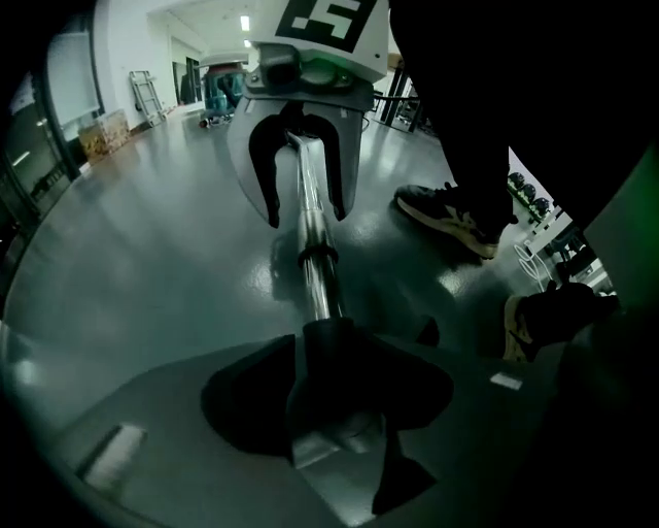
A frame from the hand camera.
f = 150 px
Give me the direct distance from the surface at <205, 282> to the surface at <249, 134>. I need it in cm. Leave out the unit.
18.9
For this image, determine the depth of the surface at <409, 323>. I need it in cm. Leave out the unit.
19.8
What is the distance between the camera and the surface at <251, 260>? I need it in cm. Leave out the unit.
21.1
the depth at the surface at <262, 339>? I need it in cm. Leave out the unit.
15.7
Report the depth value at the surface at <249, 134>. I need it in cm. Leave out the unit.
9.4
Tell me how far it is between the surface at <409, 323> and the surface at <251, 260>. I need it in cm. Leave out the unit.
24.3
